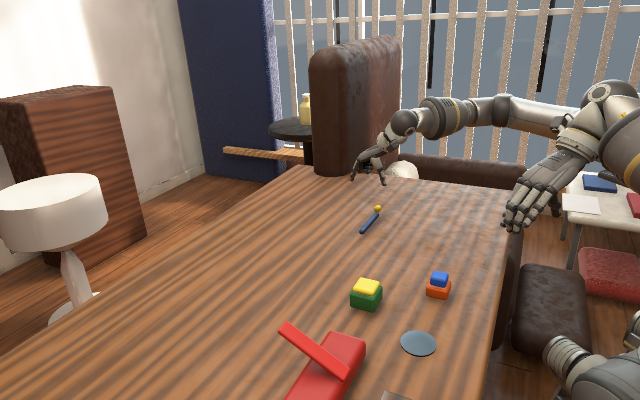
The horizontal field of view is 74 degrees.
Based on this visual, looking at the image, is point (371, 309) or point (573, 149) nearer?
point (573, 149)

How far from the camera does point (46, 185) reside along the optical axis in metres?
2.007

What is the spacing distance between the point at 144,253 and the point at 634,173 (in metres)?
2.785

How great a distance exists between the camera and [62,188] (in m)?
1.961

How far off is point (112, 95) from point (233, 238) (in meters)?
1.838

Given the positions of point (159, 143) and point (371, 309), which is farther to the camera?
point (159, 143)

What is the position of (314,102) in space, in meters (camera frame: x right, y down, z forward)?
(-0.021, -0.370, 1.615)

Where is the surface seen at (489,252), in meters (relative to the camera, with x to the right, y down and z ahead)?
(0.454, 0.141, 1.141)

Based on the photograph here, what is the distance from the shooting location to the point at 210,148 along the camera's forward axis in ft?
12.972

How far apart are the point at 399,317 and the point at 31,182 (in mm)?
1962

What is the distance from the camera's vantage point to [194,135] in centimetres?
403.8

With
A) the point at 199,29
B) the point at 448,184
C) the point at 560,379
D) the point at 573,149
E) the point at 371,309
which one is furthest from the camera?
the point at 199,29

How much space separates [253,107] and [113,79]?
1.066 meters

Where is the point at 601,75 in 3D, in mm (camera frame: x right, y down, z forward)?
(1662, -735, 2514)

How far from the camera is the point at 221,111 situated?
12.232 feet

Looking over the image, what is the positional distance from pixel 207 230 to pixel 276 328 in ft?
1.746

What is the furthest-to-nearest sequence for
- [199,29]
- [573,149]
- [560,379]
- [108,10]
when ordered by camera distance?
[199,29] → [108,10] → [560,379] → [573,149]

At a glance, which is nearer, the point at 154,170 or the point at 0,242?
the point at 0,242

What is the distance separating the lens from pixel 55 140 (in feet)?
7.675

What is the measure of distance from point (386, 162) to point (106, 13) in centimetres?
237.4

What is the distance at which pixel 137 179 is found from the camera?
11.539ft

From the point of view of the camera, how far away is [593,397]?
1027mm

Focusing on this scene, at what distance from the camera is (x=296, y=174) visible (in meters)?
1.755
